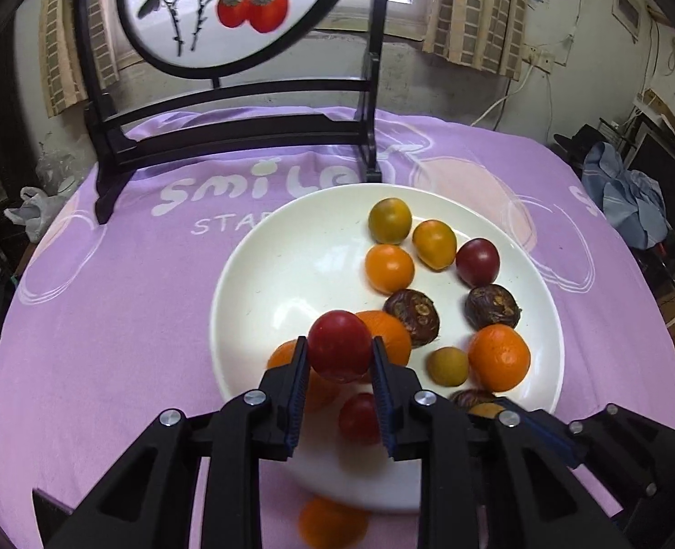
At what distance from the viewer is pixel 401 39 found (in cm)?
64.0

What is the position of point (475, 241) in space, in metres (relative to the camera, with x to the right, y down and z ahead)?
(0.110, -0.026, 0.203)

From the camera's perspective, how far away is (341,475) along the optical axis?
0.396 feet

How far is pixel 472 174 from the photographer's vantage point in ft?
1.030

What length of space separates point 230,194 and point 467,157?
0.313 metres

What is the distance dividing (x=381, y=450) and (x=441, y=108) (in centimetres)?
106.4

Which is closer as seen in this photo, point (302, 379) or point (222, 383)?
point (302, 379)

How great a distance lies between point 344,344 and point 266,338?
0.091 meters

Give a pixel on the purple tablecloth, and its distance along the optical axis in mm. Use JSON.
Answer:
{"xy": [115, 296], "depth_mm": 196}

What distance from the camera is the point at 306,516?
4.10 inches

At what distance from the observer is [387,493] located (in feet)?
0.361

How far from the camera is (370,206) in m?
0.251

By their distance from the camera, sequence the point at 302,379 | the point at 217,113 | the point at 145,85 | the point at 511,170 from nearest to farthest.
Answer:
the point at 302,379, the point at 511,170, the point at 217,113, the point at 145,85

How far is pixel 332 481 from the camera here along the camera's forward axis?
0.374 ft

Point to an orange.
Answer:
(331,523)

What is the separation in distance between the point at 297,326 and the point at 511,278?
18.8cm

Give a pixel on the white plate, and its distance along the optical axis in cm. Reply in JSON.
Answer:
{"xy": [269, 269], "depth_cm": 20.9}

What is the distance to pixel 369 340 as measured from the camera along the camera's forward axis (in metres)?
0.116

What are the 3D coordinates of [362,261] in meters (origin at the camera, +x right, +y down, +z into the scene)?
(0.021, -0.011, 0.228)

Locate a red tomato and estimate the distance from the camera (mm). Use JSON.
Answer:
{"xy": [340, 351], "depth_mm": 109}

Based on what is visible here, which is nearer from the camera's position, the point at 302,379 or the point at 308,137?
the point at 302,379
